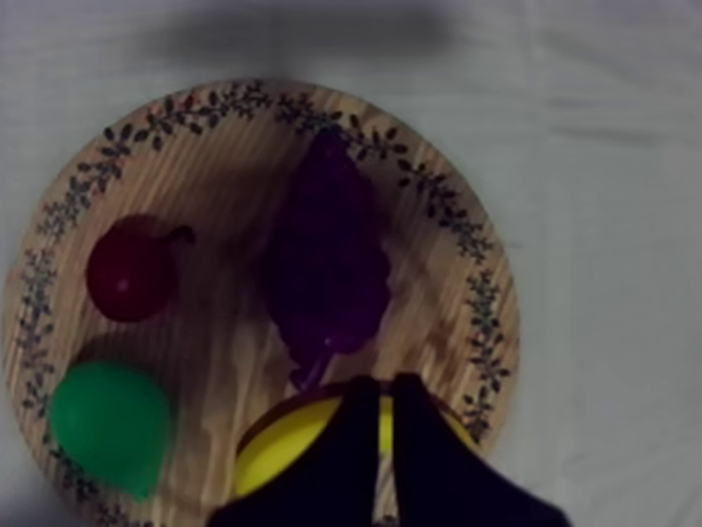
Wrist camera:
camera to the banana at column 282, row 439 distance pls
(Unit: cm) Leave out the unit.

27.7

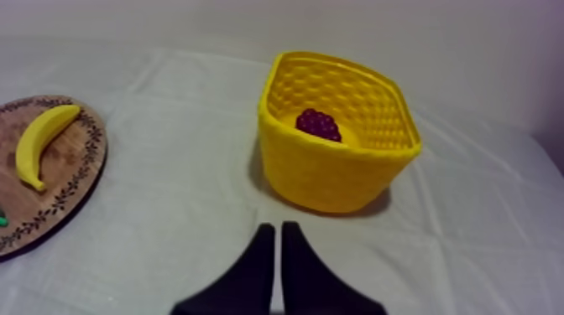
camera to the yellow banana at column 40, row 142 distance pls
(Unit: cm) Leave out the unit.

32.3

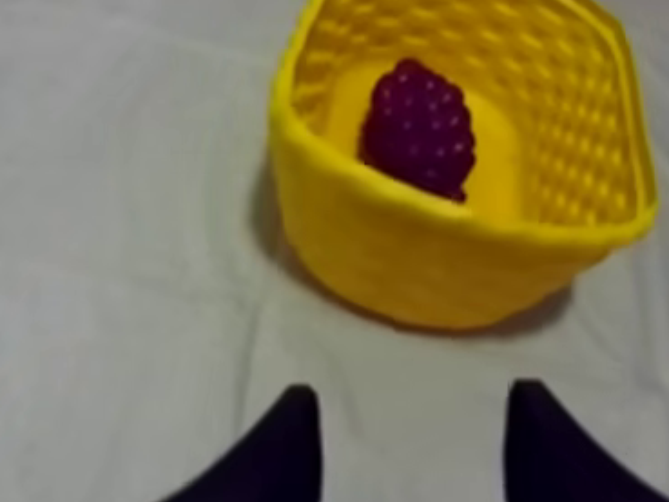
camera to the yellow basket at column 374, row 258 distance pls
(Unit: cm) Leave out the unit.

30.0

